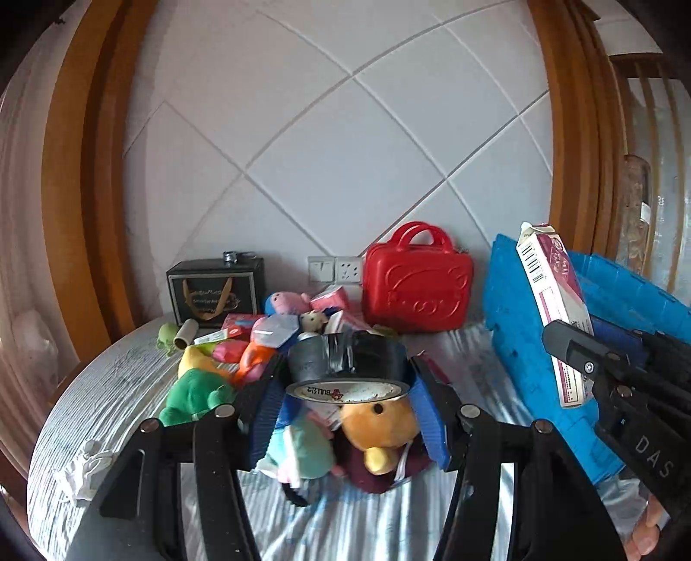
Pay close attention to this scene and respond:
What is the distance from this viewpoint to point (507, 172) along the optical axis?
2.332ft

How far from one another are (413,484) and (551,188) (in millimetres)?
1068

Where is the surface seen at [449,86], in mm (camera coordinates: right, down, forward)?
(330, -645, 594)

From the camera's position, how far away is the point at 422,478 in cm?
32.0

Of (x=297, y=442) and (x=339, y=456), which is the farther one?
(x=339, y=456)

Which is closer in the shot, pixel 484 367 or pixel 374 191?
pixel 484 367

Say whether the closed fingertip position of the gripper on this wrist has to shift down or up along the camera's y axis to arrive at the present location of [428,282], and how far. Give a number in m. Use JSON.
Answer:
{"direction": "up", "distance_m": 0.060}

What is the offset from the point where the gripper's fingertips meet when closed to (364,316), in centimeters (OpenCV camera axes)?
(5.6, 3.2, 58.6)

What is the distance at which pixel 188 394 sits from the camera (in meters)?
0.346

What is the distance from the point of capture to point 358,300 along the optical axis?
2.690 feet

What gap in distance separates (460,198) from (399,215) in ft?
0.691

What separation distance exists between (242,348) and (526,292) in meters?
0.575

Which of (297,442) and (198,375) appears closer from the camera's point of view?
(297,442)

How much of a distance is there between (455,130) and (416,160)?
17.9 cm

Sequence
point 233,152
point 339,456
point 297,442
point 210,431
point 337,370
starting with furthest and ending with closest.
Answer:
1. point 233,152
2. point 339,456
3. point 297,442
4. point 337,370
5. point 210,431

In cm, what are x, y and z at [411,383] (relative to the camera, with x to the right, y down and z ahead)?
(2.9, 3.9, 10.7)

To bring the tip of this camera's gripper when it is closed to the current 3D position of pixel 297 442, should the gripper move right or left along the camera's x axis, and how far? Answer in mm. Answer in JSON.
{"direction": "left", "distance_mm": 61}

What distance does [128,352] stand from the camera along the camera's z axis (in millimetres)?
540

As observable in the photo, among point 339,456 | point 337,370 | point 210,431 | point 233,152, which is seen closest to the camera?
point 210,431

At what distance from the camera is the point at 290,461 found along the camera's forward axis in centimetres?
28.7

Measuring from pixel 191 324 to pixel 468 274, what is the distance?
76.9cm

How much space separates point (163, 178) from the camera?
2.062 feet

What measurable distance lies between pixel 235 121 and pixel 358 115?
13.90 inches

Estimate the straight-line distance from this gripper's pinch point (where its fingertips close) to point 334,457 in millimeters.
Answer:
297

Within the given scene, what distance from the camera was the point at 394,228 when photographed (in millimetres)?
765

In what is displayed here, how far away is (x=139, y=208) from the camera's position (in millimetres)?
647

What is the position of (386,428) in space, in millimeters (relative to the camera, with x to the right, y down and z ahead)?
(52, 166, 290)
